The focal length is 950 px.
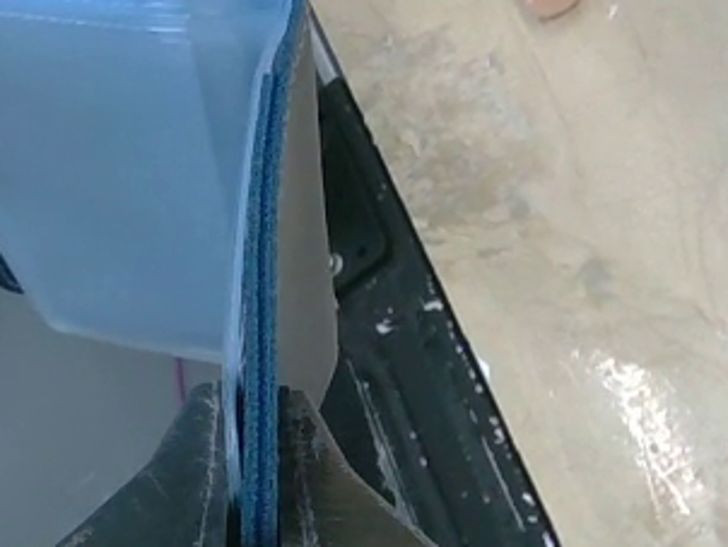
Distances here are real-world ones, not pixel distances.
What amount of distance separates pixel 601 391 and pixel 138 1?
0.345 m

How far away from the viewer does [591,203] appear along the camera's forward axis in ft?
1.500

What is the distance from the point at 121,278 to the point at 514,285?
0.306m

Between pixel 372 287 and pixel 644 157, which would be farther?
pixel 372 287

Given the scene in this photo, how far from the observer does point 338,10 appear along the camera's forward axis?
59.9cm

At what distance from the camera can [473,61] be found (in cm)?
52.1

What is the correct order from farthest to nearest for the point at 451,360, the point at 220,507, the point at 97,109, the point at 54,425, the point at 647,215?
the point at 54,425 > the point at 451,360 > the point at 647,215 > the point at 97,109 > the point at 220,507

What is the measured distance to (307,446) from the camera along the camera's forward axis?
111mm

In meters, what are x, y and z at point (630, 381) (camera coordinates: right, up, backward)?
(0.115, -0.047, -0.424)

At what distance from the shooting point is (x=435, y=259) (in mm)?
504

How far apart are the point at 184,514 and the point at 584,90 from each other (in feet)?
1.377

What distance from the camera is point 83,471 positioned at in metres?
0.631

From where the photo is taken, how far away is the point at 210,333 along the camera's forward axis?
197 millimetres

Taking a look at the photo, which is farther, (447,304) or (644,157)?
(447,304)

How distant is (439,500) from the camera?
0.462 m

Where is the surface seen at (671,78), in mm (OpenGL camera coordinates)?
(139, 89, -448)

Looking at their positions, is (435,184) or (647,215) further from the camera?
(435,184)

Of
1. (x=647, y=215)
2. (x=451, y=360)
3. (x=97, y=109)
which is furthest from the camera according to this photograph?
(x=451, y=360)

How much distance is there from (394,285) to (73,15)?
391 mm

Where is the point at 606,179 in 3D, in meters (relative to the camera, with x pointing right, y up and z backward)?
(0.112, 0.044, -0.456)

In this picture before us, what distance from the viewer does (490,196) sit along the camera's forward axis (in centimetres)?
49.3

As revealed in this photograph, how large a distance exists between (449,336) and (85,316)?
298mm

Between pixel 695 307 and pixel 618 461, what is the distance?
7.3cm
